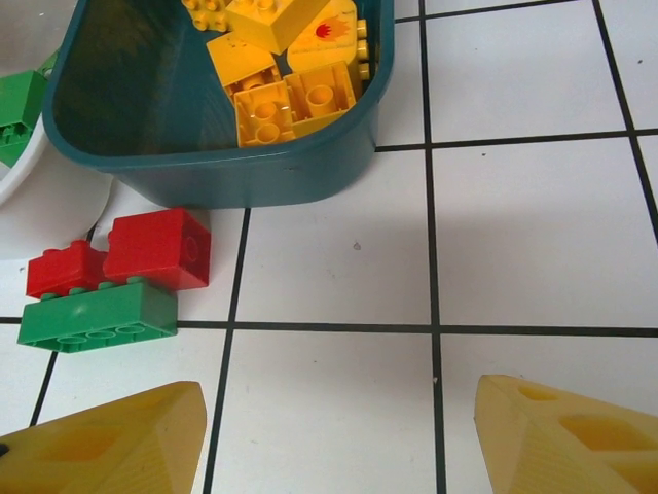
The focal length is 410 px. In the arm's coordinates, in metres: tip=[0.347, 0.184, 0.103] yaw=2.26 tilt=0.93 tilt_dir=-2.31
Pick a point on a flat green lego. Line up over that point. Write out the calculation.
Flat green lego: pixel (99, 316)
Where the gripper would land: (378, 422)
Gap right in the image: about -0.119 m
Gap up in the image: about 0.045 m
Image right, in the arm's axes = (cos(yaw), sin(yaw)) = (cos(2.26), sin(2.26)) = (-0.636, 0.772)
Image up, in the arm's axes = (-sin(yaw), cos(yaw)) = (-0.772, -0.636)
Move = gap right * image right + gap up * image up = -0.119 * (-0.636, 0.772) + 0.045 * (-0.772, -0.636) = (0.041, -0.120) m
Target = tip + move = (0.347, 0.184) + (0.041, -0.120) = (0.388, 0.064) m
Length of the move = sqrt(0.041^2 + (-0.120)^2) = 0.127 m
Lined up before the move (within 0.02 m)? 0.127 >= 0.02, so no
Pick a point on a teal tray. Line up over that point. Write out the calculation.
Teal tray: pixel (257, 175)
Where the gripper would land: (378, 422)
Gap right in the image: about -0.040 m
Gap up in the image: about 0.098 m
Image right, in the arm's axes = (cos(yaw), sin(yaw)) = (cos(2.26), sin(2.26)) = (-0.636, 0.772)
Image up, in the arm's axes = (-sin(yaw), cos(yaw)) = (-0.772, -0.636)
Move = gap right * image right + gap up * image up = -0.040 * (-0.636, 0.772) + 0.098 * (-0.772, -0.636) = (-0.050, -0.093) m
Target = tip + move = (0.347, 0.184) + (-0.050, -0.093) = (0.297, 0.091) m
Length of the move = sqrt((-0.050)^2 + (-0.093)^2) = 0.106 m
Lined up before the move (within 0.02 m)? 0.106 >= 0.02, so no
